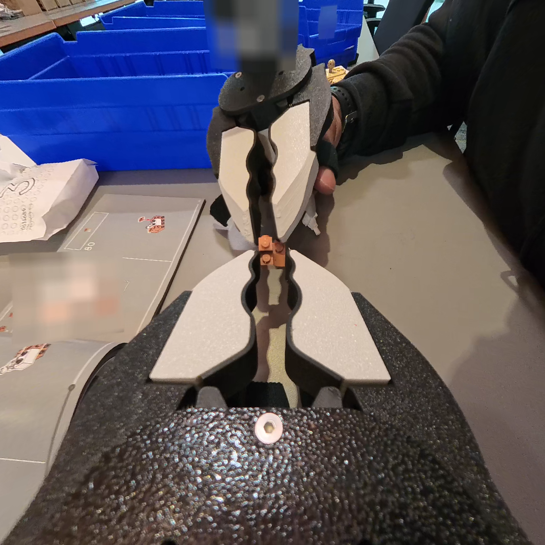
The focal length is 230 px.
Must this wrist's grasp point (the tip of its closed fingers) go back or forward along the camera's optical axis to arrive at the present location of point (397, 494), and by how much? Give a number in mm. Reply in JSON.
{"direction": "back", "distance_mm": 102}

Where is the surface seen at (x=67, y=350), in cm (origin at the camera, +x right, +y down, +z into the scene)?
(-12.5, 4.8, 13.9)

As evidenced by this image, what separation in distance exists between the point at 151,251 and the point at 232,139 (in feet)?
0.434

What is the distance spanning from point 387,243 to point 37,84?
14.71 inches

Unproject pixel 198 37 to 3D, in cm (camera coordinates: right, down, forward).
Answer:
(-11.1, -35.1, 34.2)

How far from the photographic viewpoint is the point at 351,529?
37mm

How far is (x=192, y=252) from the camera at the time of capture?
0.227 meters

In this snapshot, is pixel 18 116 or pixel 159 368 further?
pixel 18 116

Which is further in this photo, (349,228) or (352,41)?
(352,41)

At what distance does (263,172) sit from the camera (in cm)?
17.8

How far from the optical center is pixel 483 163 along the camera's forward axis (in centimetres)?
24.9

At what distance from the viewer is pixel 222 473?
1.68 inches

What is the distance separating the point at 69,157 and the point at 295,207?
334 mm

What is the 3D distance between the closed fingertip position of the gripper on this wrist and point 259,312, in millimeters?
64

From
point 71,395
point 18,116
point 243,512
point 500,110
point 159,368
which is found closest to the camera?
point 243,512

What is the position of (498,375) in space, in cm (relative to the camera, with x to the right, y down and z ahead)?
(15.6, 7.1, 15.7)

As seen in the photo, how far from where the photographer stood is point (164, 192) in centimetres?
28.2

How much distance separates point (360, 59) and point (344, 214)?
85.7cm

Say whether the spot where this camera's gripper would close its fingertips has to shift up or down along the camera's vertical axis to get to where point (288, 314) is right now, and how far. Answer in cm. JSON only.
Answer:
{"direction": "down", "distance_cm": 4.5}

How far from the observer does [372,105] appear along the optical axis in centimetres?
25.6

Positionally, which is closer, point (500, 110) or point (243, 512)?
point (243, 512)

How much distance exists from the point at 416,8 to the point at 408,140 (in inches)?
26.21

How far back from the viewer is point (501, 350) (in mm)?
167

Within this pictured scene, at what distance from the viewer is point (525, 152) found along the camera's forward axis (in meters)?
0.202

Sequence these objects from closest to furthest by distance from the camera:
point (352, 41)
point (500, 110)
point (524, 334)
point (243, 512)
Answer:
point (243, 512), point (524, 334), point (500, 110), point (352, 41)

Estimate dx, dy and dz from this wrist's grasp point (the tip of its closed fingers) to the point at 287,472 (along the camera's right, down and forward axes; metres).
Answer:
(0.004, 0.048, -0.100)
